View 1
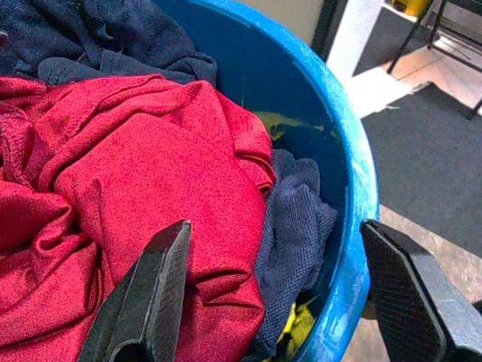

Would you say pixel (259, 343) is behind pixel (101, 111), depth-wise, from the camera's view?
No.
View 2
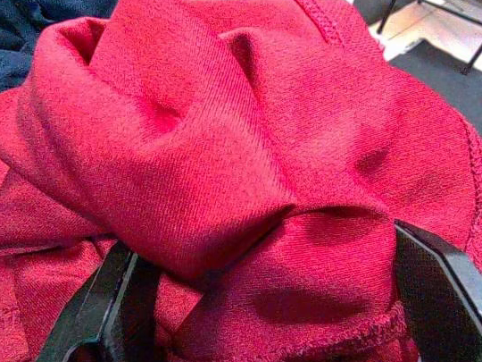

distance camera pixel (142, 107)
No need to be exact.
~72 mm.
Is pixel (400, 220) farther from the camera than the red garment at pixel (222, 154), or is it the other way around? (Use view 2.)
Pixel (400, 220).
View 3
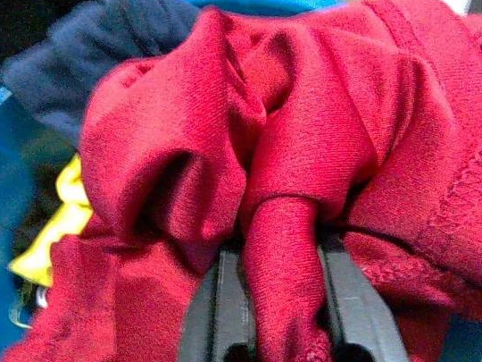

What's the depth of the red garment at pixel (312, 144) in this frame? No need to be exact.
~81 mm.
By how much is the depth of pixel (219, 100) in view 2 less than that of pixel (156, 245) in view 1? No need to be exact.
20 mm.
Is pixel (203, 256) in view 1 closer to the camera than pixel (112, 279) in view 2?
No.
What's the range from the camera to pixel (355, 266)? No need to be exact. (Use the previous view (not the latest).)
~83 mm.
